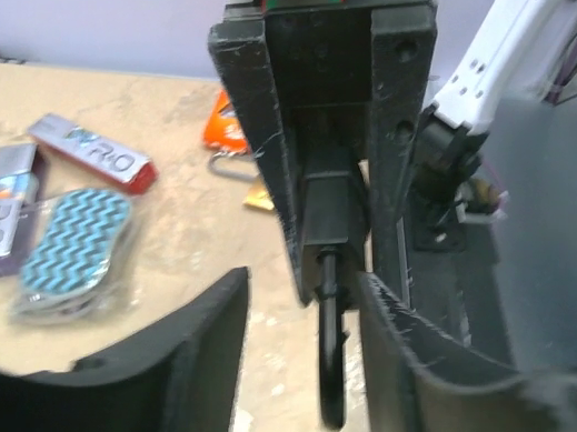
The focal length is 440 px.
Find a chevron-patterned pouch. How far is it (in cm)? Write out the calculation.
Location: (63, 272)
Edge pixels: (44, 309), (109, 190)
Size in pixels = sqrt((109 - 44)^2 + (309 - 190)^2) = 136 px
Actual size ≈ 15.3 cm
Distance from the camera = focal length * actual size / size in pixels = 440 * 15.3 / 136 = 49.5 cm
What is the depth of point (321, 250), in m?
0.159
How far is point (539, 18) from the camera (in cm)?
42.9
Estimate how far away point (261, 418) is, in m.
0.433
